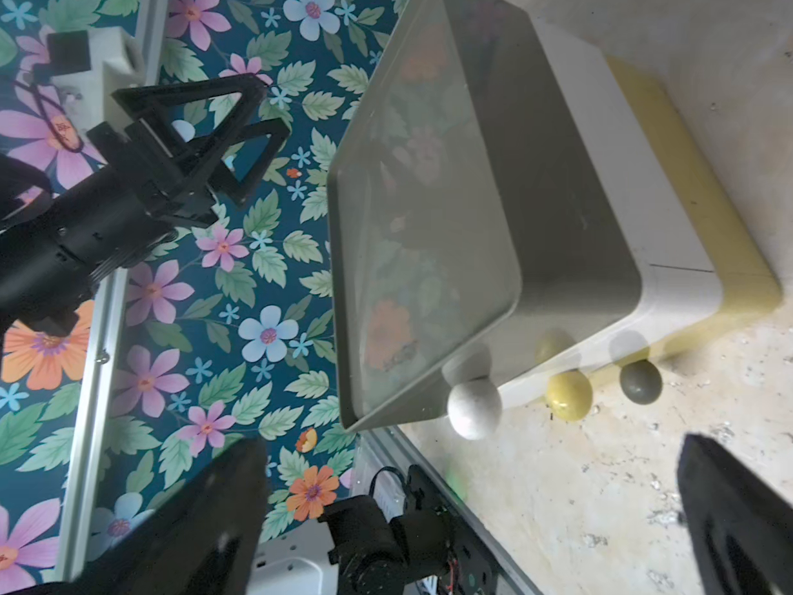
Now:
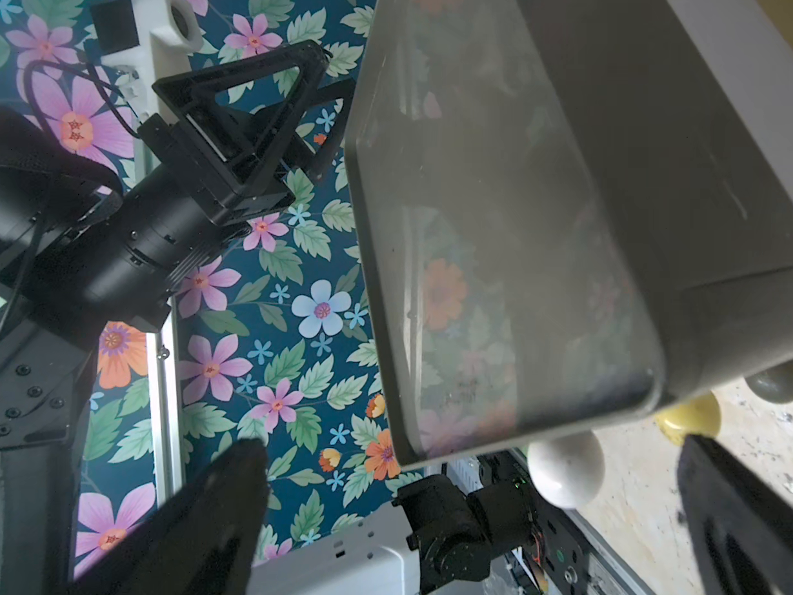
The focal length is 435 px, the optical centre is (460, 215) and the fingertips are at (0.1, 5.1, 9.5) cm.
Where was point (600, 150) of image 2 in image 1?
[504, 179]
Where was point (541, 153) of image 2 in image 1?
[472, 188]
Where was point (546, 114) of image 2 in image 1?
[477, 160]
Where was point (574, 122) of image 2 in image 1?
[492, 160]
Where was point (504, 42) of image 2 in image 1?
[458, 109]
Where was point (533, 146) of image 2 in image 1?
[468, 185]
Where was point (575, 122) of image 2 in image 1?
[493, 160]
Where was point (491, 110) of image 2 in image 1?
[444, 160]
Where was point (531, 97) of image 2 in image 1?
[470, 148]
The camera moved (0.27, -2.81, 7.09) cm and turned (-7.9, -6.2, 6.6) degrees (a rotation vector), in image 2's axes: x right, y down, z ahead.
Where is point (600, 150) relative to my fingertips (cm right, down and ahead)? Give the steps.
Match in image 1: (504, 179)
Lens distortion: small
With the camera's turn undone = (504, 179) rotated by (7.9, 6.2, -6.6) degrees = (546, 109)
Disparity in x = 546 − 600 = -54 px
Pixels from centre = 546 − 460 = 86 px
Depth = (focal length × move right − pixels from centre × move ahead) ÷ disparity = (435 × 0.27 − 86 × 7.09) ÷ (-54) = (117.45 − 609.74) ÷ (-54) = -492.29 ÷ (-54) = 9.1 cm
Right of the camera = (x − centre x) × depth ÷ focal length = (600 − 460) × 9.1 ÷ 435 = 2.9 cm
Down from the camera = (y − centre y) × depth ÷ focal length = (150 − 215) × 9.1 ÷ 435 = -1.4 cm
Offset = (right, down, depth) − fingertips = (2.9, -1.4, 9.1) − (0.1, 5.1, 9.5) = (2.8, -6.5, -0.4) cm
Between the fingers? no
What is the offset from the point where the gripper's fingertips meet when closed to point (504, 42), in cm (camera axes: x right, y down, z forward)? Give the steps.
Match in image 1: (458, 109)
Lens distortion: small, but non-square pixels can throw off triangulation
Depth by eye ≈ 12.4 cm
Right of the camera ≈ 1.2 cm
Down from the camera ≈ -4.6 cm
Offset = (right, down, depth) − fingertips = (1.2, -4.6, 12.4) − (0.1, 5.1, 9.5) = (1.1, -9.7, 2.9) cm
Between the fingers? no
